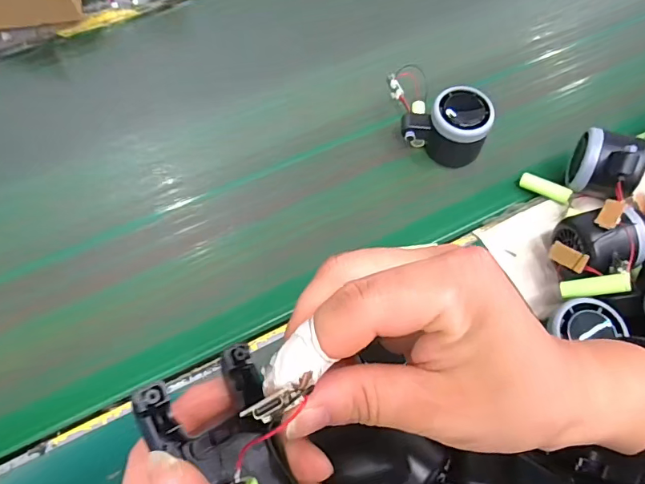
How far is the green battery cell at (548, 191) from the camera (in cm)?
44.1
